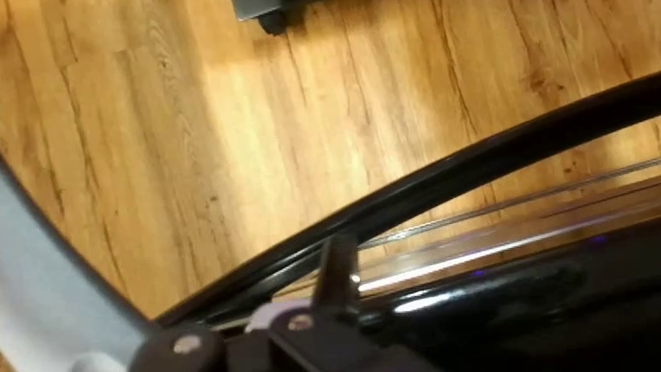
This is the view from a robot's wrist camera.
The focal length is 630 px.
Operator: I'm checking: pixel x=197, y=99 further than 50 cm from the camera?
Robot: Yes.
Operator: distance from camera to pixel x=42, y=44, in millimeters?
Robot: Roughly 1231 mm.
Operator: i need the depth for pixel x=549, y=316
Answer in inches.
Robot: Roughly 9.7 in.
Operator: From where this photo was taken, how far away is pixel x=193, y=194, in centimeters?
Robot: Roughly 118.7 cm.
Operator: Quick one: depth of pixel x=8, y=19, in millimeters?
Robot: Roughly 1240 mm.
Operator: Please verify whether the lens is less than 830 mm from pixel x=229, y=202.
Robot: No.
